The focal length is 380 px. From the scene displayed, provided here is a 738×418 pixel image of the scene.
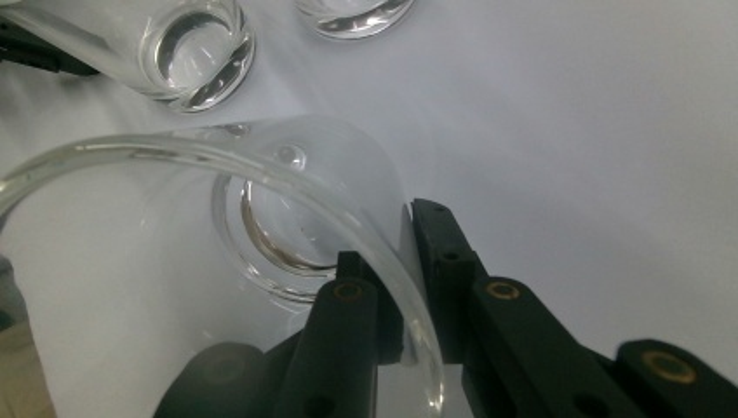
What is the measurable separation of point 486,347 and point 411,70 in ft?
0.445

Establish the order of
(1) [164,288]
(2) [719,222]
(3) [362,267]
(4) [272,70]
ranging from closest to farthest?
1. (3) [362,267]
2. (2) [719,222]
3. (1) [164,288]
4. (4) [272,70]

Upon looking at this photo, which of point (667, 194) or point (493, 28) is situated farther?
point (493, 28)

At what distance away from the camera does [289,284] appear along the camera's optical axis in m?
0.148

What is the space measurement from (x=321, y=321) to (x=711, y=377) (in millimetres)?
57

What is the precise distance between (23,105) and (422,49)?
234mm

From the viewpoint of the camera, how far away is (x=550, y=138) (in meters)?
0.149

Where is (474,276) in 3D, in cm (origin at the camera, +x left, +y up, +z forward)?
(-2.2, -1.4, 7.7)

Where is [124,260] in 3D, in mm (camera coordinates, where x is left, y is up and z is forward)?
(104, -22, 160)

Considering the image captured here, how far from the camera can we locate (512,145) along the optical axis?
0.496 ft

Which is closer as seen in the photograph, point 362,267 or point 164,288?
point 362,267

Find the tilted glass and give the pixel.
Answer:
(296,235)

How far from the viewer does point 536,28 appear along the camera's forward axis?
0.525ft

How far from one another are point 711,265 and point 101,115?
283mm

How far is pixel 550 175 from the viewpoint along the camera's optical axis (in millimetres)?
145

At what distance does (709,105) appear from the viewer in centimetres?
13.8

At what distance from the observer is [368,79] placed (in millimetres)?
173

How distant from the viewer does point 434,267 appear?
7.9 centimetres
